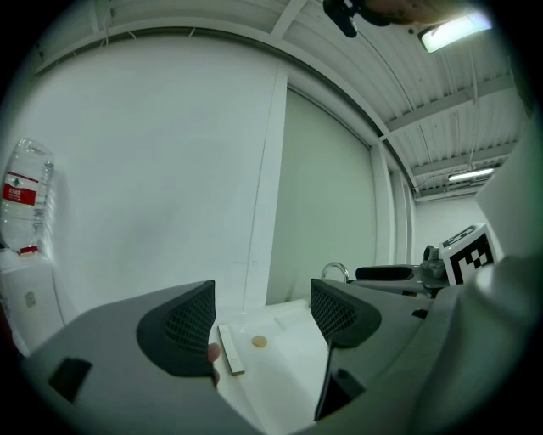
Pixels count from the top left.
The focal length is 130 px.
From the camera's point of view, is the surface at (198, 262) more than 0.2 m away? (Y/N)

Y

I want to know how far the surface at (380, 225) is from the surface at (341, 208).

0.874 m

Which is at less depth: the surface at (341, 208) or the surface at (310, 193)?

the surface at (310, 193)

